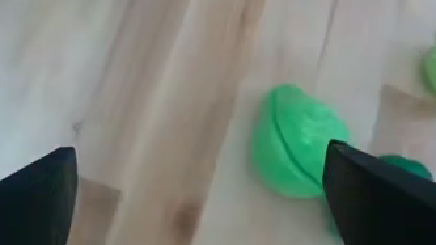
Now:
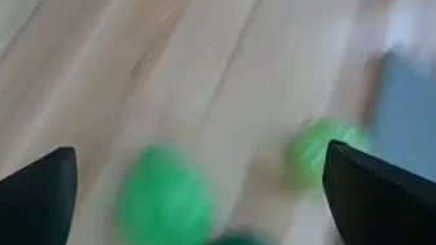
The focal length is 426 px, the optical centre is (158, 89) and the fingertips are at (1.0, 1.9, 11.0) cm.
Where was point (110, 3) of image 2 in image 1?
out of view
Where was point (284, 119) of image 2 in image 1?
[414, 35]
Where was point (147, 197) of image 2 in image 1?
[278, 139]
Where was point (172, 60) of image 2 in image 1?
[277, 4]
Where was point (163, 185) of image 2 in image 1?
[292, 124]
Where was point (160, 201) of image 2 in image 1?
[292, 139]
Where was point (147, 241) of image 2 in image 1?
[286, 181]
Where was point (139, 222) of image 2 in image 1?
[274, 163]
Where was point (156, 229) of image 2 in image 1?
[293, 168]
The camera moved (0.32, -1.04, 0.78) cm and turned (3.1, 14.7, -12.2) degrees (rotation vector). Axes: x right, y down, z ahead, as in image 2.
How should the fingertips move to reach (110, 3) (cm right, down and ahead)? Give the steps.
Match in image 1: out of view, so can't triangulate
Depth: about 26.1 cm
Right of the camera = (x - centre x) * depth / focal length = (110 - 158) * 26.1 / 426 = -2.9 cm
Down from the camera = (y - centre y) * depth / focal length = (3 - 89) * 26.1 / 426 = -5.3 cm
Offset = (right, down, depth) - fingertips = (-2.9, -5.3, 26.1) - (1.0, 1.9, 11.0) = (-3.9, -7.2, 15.1) cm
Would closing now pinch that exact spot? no
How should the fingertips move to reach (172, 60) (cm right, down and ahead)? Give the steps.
Match in image 1: (277, 4)
Lens distortion: small
Without the rotation = (277, 4) rotated by (-3.1, -14.7, 12.2) degrees = (177, 45)
Disparity in y = 45 - 60 = -15 px
Pixels from centre = 45 - 89 = -44 px
Depth = (focal length * move down - pixels from centre * move ahead) / disparity = (426 * (-1.04) - (-44) * 0.78) / (-15) = (-443.04 - (-34.32)) / (-15) = -408.72 / (-15) = 27.2 cm
Right of the camera = (x - centre x) * depth / focal length = (172 - 158) * 27.2 / 426 = 0.9 cm
Down from the camera = (y - centre y) * depth / focal length = (60 - 89) * 27.2 / 426 = -1.9 cm
Offset = (right, down, depth) - fingertips = (0.9, -1.9, 27.2) - (1.0, 1.9, 11.0) = (-0.1, -3.8, 16.2) cm
Would closing now pinch that exact spot? no
